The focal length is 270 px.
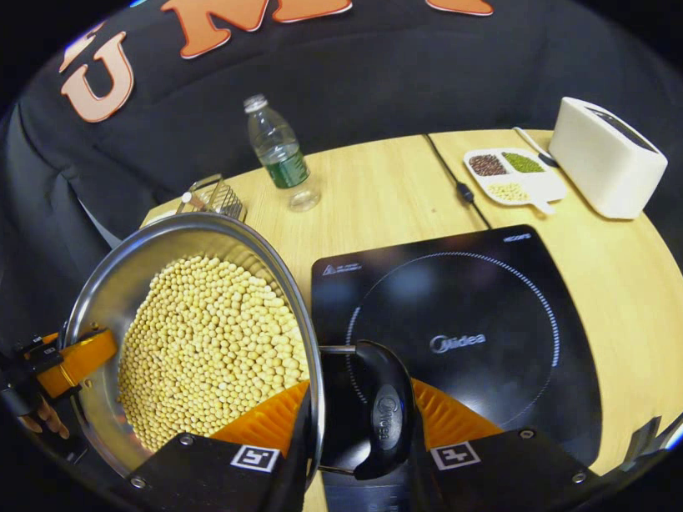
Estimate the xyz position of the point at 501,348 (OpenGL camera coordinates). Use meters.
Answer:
(0.135, -0.088, -0.183)

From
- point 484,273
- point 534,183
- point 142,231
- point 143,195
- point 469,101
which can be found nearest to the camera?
point 142,231

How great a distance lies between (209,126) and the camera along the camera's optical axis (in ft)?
1.768

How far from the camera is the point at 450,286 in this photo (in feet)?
0.762

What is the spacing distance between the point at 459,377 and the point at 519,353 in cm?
6.0

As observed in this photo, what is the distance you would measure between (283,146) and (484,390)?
39.8cm

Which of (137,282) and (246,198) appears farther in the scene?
(246,198)

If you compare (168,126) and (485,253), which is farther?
(168,126)

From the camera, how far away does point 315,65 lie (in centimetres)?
41.6

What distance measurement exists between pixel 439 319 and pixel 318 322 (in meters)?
0.111

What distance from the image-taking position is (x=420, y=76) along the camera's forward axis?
43.0cm

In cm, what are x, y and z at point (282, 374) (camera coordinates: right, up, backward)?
(-3.9, -8.6, -15.3)

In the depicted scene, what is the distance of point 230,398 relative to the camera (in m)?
0.153

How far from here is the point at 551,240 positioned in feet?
0.897

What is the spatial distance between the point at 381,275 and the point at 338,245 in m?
0.119

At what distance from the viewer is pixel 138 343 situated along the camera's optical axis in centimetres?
19.0

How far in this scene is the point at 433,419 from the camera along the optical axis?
0.087 metres
